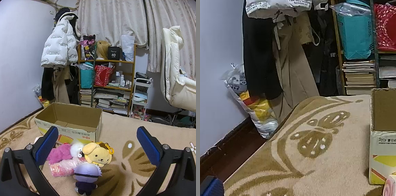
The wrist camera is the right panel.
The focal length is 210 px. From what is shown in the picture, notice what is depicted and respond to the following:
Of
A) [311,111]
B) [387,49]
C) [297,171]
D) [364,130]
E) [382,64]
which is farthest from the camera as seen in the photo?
[382,64]

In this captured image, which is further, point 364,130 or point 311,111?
point 311,111

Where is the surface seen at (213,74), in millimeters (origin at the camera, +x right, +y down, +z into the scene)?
(-484, -140, 1156)

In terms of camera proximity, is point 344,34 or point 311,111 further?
point 344,34

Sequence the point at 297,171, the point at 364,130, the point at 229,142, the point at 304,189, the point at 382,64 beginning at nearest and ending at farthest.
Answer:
the point at 304,189
the point at 297,171
the point at 364,130
the point at 382,64
the point at 229,142

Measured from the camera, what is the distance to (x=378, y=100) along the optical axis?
0.392 meters

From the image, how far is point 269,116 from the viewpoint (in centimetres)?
125.6

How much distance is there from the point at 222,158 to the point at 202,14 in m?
0.858

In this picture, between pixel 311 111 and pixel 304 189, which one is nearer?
pixel 304 189

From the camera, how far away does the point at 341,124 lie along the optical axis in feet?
1.658

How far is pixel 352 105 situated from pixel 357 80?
2.014ft

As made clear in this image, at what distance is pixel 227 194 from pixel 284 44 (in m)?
0.889

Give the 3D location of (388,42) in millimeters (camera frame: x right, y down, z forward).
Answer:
(478, -308, 1039)

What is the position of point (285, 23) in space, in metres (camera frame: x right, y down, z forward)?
(-0.070, -0.396, 1.075)

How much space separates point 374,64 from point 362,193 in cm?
84.3

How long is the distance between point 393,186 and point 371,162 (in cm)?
5.9

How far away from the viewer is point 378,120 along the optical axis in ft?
1.349

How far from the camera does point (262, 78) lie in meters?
1.123

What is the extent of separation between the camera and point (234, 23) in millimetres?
1242

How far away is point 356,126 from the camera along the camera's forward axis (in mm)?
488

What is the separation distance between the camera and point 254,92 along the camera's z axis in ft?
3.810

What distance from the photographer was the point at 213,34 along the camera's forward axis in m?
1.129

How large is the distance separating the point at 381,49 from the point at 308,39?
405 millimetres
